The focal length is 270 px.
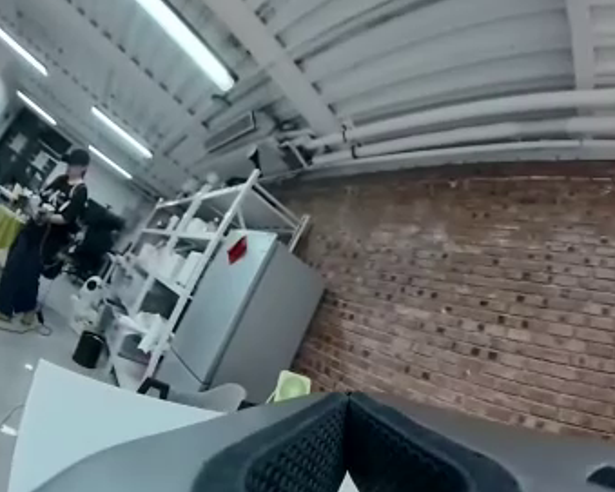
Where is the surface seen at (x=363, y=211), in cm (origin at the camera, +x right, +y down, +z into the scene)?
(42.8, -26.9, 206.2)

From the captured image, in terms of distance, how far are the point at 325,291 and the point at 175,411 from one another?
1.294m

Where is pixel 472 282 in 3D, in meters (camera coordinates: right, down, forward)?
(0.850, 0.186, 1.252)

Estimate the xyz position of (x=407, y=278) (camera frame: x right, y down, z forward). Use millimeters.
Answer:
(580, 190, 1519)

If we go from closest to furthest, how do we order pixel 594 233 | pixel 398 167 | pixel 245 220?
pixel 594 233
pixel 398 167
pixel 245 220

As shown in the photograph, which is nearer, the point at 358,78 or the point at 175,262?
the point at 358,78

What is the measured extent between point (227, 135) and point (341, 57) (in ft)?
5.130

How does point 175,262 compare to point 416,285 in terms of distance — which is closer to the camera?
point 416,285

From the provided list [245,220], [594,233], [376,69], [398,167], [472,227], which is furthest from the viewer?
[245,220]

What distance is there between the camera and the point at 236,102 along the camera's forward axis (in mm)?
2867

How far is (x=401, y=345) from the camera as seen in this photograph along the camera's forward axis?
52.28 inches

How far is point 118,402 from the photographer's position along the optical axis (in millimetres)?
576

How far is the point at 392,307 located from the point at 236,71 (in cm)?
250.3

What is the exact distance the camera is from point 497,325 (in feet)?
3.489

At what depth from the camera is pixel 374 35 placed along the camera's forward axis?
1563 mm

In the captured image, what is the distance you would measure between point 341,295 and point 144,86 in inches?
144.24

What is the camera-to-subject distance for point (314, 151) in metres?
2.489

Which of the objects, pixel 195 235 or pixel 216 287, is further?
pixel 195 235

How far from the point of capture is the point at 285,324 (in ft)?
5.159

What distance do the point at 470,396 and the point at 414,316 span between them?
502mm

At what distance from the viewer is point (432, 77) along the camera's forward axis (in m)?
1.616

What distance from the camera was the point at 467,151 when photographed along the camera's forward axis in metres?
1.535

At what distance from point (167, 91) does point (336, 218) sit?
9.245 feet
